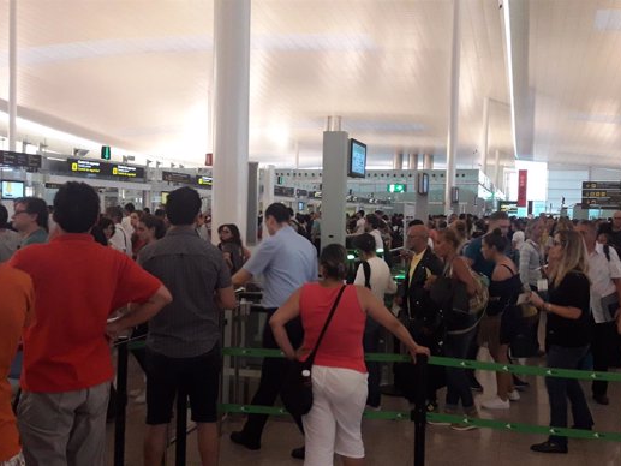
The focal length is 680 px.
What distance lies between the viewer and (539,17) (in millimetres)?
19231

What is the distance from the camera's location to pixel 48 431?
2.80 m

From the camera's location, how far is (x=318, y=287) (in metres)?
3.49

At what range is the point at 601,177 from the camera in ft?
213

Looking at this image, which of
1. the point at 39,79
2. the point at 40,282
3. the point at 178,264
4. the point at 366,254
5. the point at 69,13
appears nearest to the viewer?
the point at 40,282

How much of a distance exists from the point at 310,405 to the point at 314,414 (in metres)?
0.08

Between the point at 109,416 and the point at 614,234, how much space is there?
850 centimetres

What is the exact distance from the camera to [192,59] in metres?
25.2

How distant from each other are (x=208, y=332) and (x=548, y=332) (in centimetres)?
269

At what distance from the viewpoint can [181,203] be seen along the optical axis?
368 cm

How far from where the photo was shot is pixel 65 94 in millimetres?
30155

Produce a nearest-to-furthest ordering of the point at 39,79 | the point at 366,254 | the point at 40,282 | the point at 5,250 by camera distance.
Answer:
the point at 40,282 → the point at 5,250 → the point at 366,254 → the point at 39,79

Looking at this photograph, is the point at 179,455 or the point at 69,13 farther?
the point at 69,13

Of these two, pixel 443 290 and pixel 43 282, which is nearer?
pixel 43 282

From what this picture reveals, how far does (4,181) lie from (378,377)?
12.5 m

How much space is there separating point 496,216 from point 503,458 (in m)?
4.29

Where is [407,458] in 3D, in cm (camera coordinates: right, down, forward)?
(71, 165, 493)

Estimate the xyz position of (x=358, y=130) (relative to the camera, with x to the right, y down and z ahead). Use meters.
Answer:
(3.00, -6.40, 42.03)

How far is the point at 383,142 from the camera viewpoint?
48.0 metres

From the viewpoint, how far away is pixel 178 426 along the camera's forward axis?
13.9ft

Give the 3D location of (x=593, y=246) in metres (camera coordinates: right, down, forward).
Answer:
(2.78, 0.14, 6.56)

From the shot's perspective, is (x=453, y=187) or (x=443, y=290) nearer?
(x=443, y=290)

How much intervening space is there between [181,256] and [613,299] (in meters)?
4.56
